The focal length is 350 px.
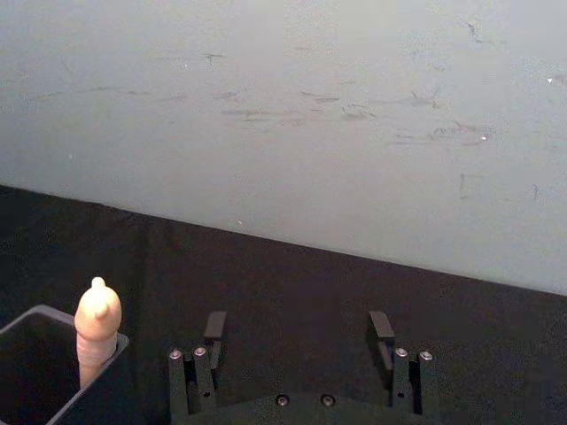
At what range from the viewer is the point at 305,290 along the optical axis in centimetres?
36.0

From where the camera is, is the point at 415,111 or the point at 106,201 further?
the point at 106,201

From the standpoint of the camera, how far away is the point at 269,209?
437 millimetres

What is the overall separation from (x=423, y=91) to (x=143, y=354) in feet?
1.116

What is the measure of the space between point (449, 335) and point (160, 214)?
0.400 meters

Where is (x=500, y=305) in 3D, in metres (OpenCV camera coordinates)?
(0.211, 0.089, 0.334)

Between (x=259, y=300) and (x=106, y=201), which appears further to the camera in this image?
(x=106, y=201)

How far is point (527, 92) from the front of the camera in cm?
28.7

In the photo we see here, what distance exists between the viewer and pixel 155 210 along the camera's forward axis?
1.683 feet

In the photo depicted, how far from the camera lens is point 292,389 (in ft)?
0.891

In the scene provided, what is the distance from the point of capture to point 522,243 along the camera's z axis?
0.345m

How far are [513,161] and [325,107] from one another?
0.181 m

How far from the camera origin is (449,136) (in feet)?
1.064

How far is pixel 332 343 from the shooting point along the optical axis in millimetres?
304

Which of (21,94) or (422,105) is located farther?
(21,94)

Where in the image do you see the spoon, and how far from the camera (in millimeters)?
[97, 320], 135 millimeters

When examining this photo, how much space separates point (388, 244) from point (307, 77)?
204 mm

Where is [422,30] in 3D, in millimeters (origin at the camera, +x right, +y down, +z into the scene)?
(119, -154, 293)
